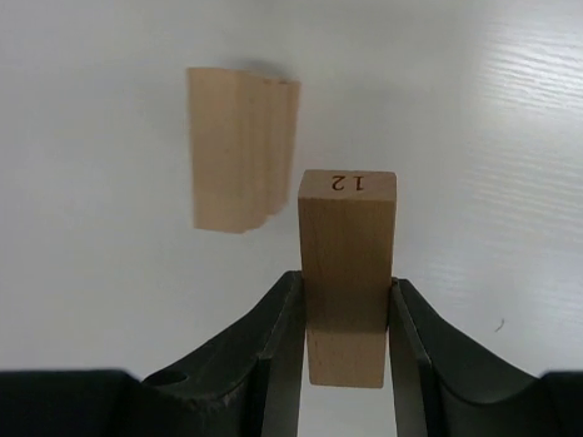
Q1. If image x increased to the left instead, would the x of the tower minus the x of the single wooden block at column 345, row 272 be negative or positive?
A1. positive

Q2. If the image were flipped only top to bottom, which side of the tower would the single wooden block at column 345, row 272 be on, right or left?
A2. right

Q3. Towing the single wooden block at column 345, row 272 and the tower away from the lens together, is the single wooden block at column 345, row 272 the trailing one?
A3. yes

Q4. A rangefinder aimed at the tower accidentally measured the single wooden block at column 345, row 272 instead. Is the resulting reading for the tower too low or too high?
A4. too low

